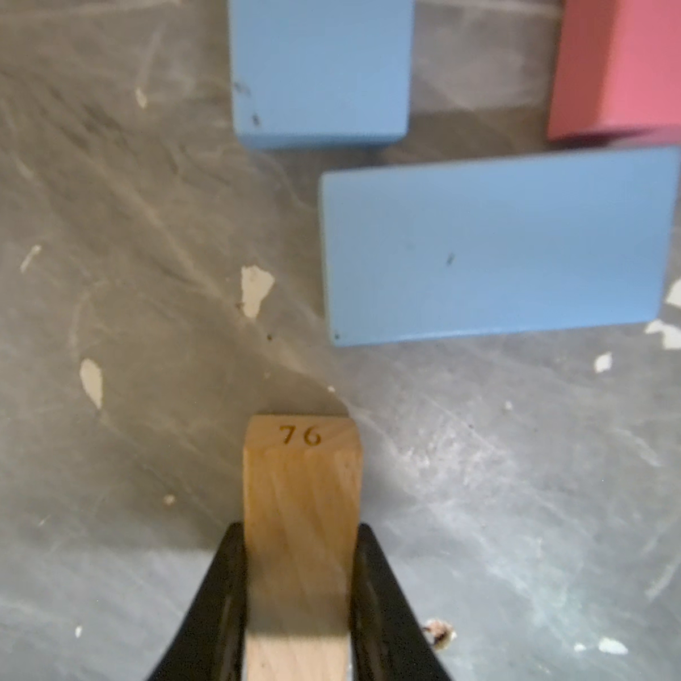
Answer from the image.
Prompt: Would turning the camera right swing it toward or away from the lengthwise light blue block at (x=510, y=244)?
Response: toward

Prompt: If every pixel's y is replaced by the image height minus y, which side of the pale pink block at (x=669, y=69) does the wood block at (x=302, y=452) land on, right or left?
Response: left

